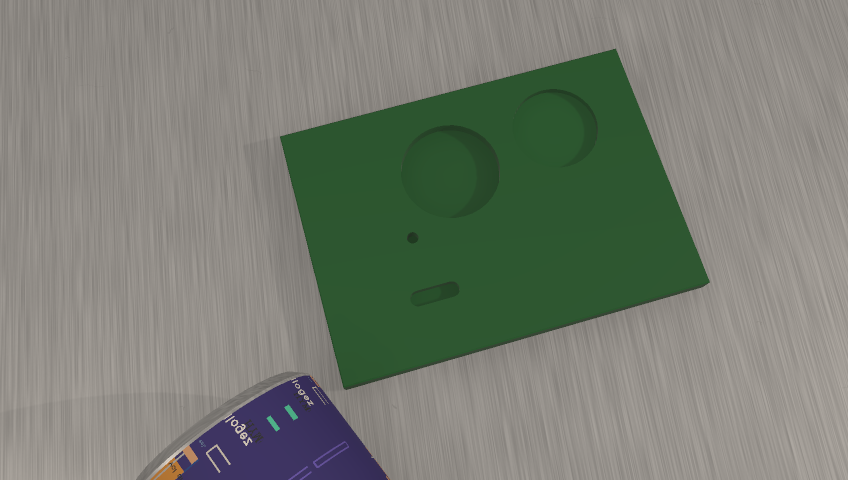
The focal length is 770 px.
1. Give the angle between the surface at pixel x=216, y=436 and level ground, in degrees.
9
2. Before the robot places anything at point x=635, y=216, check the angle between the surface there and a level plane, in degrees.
0
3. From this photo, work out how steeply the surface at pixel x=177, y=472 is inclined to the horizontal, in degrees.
16
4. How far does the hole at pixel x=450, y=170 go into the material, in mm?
5
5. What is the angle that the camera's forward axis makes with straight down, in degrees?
17
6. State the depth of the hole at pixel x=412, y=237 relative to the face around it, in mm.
6
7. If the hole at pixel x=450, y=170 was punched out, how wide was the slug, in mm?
42
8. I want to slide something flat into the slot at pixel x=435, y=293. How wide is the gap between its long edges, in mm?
6
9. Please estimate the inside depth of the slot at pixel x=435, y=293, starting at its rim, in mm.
4
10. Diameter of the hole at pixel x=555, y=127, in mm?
37
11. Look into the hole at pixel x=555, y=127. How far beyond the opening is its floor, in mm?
3
